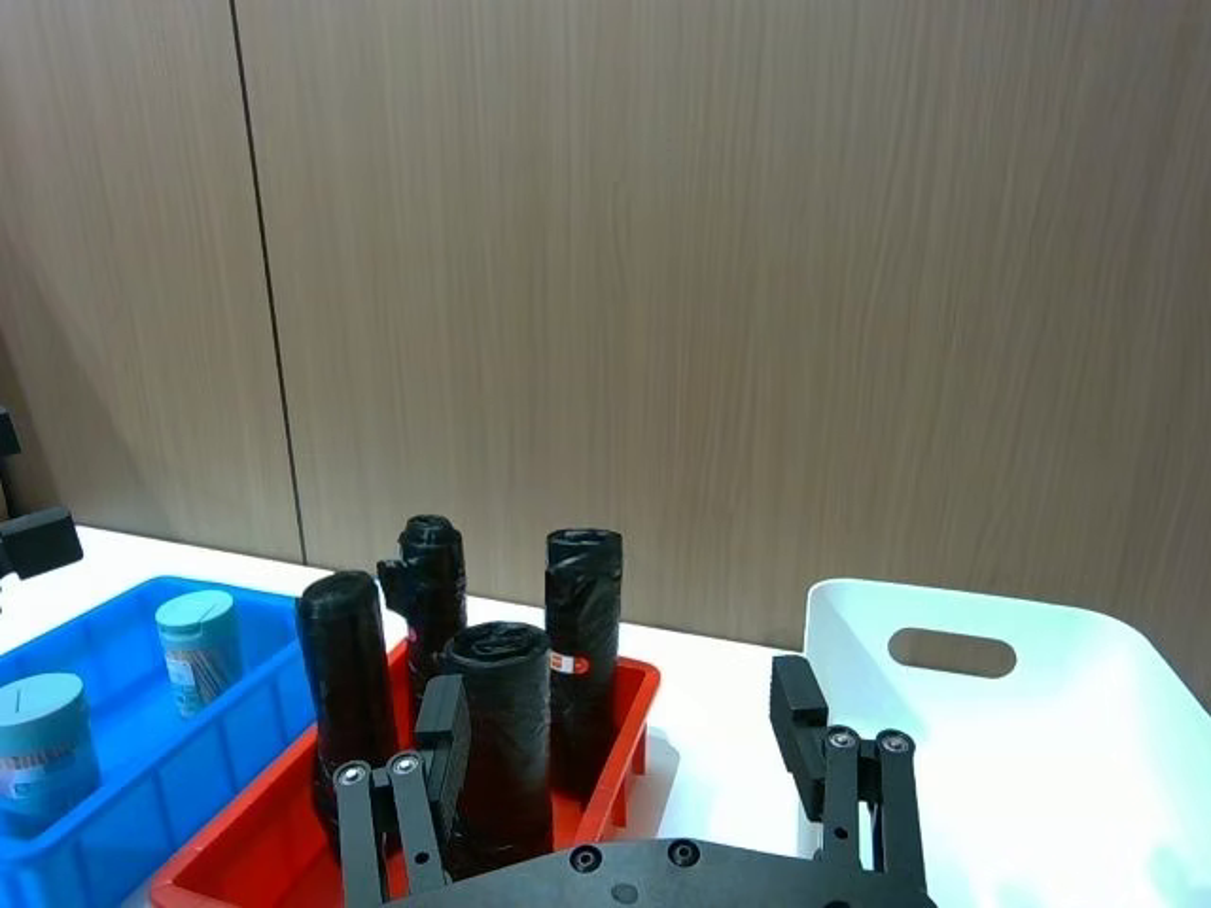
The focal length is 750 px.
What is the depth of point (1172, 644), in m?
0.531
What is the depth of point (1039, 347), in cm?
50.1
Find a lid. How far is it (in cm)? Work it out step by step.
Position in the image: (44, 708)
Opposite edges: (43, 674), (43, 748)
Size in the image = 748 - 674 = 74 px
True size: about 4.3 cm
Depth = focal length * true size / size in the image = 750 * 4.3 / 74 = 43.6 cm
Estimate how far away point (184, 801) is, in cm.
40.4
